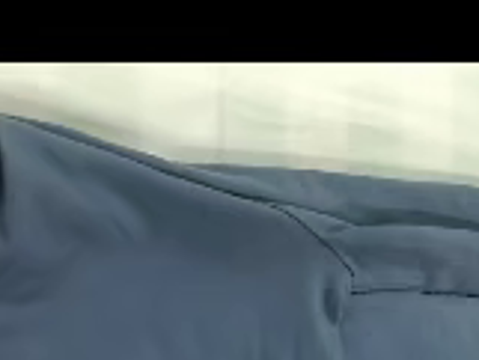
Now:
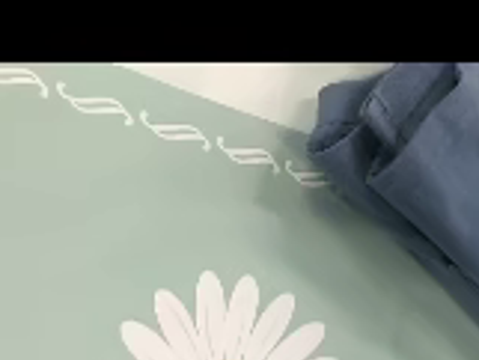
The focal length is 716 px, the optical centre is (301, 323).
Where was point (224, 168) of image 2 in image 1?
out of view
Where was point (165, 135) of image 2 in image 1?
out of view
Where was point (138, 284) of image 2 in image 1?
out of view
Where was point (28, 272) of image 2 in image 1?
out of view
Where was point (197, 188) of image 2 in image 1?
out of view
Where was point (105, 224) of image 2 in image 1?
out of view
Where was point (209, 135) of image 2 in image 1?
out of view
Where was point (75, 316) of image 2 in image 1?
out of view
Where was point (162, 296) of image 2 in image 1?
out of view
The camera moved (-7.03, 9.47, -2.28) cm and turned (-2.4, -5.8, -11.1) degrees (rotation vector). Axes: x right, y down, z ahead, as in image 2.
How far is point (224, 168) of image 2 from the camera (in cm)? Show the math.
Same point in image 1: out of view, so can't triangulate
Estimated depth ≈ 31.8 cm
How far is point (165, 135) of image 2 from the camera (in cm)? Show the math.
Same point in image 1: out of view, so can't triangulate
Estimated depth ≈ 30.6 cm
